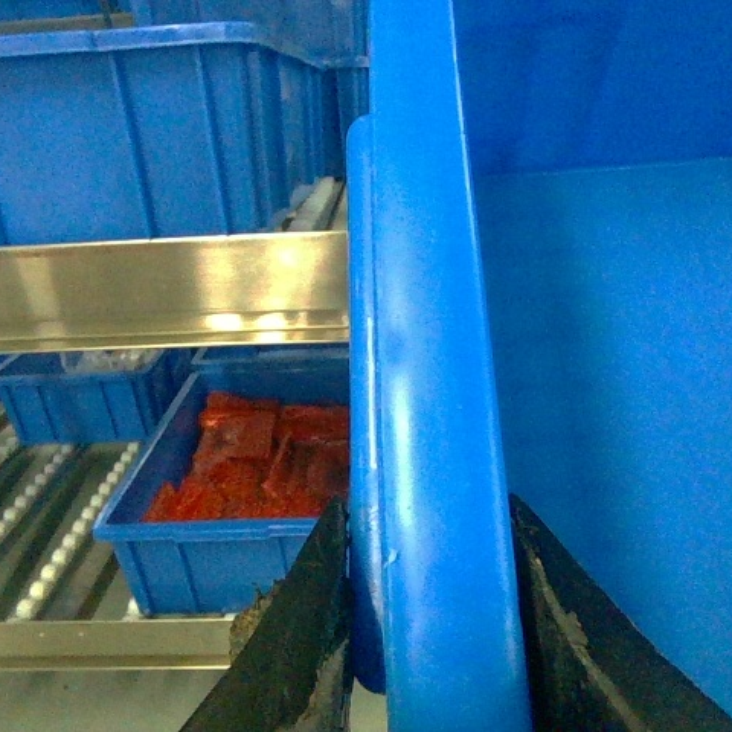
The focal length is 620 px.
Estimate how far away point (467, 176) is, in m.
0.092
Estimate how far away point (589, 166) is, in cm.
28.5
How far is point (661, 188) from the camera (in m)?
0.278
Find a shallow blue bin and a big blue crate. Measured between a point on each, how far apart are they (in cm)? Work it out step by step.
Shallow blue bin: at (55, 404), depth ≈ 125.7 cm
Big blue crate: at (170, 130), depth ≈ 47.1 cm
Gap across the image ≈ 55.0 cm
Depth gap = 125.7 - 47.1 = 78.6 cm
Total distance = √(gap across the image² + depth gap²) = √(55.0² + 78.6²) = 95.9 cm
